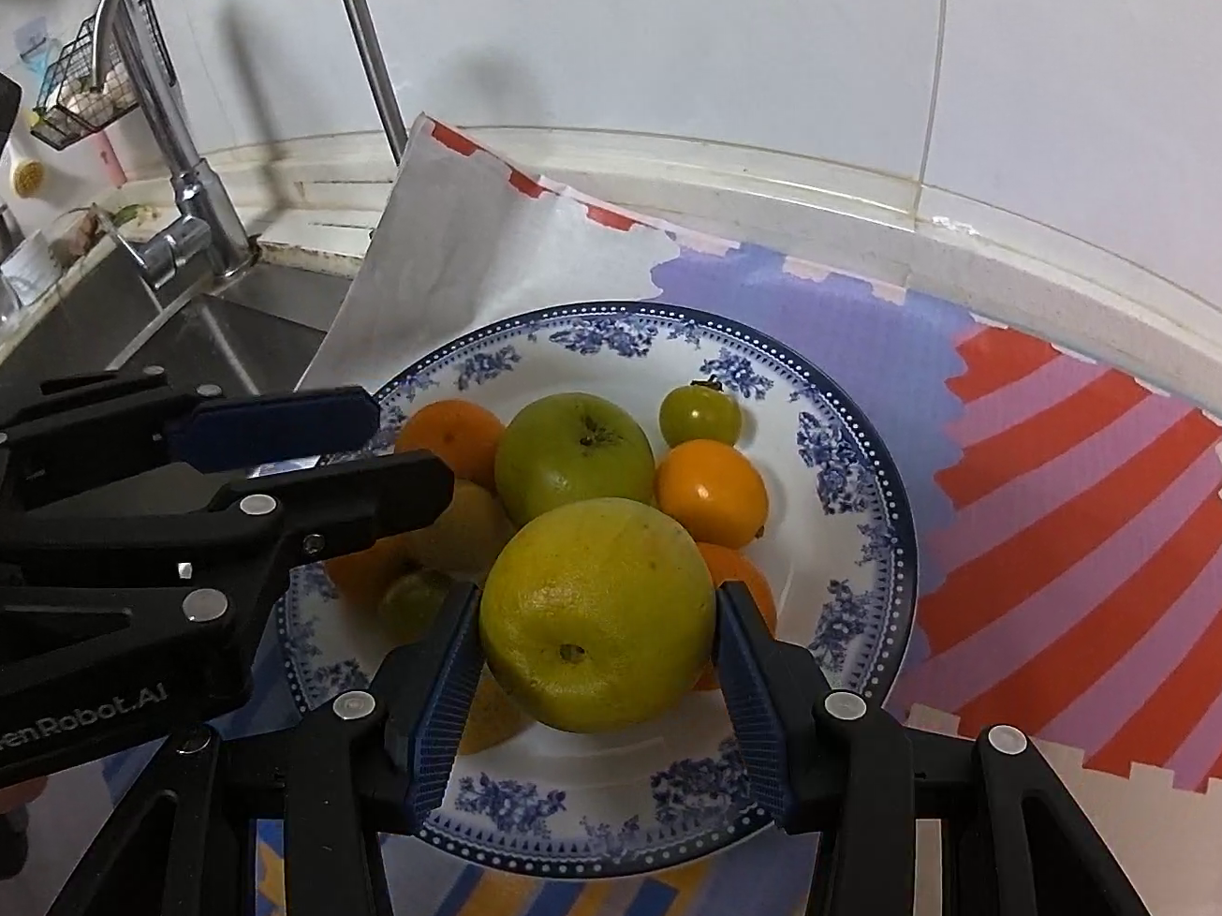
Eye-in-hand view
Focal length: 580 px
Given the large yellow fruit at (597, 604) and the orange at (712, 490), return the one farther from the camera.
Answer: The orange
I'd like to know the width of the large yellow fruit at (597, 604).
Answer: 4 cm
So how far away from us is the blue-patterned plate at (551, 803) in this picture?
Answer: 13 cm
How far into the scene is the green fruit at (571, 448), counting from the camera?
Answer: 16 cm
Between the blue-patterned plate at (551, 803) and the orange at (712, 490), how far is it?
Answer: 10 cm
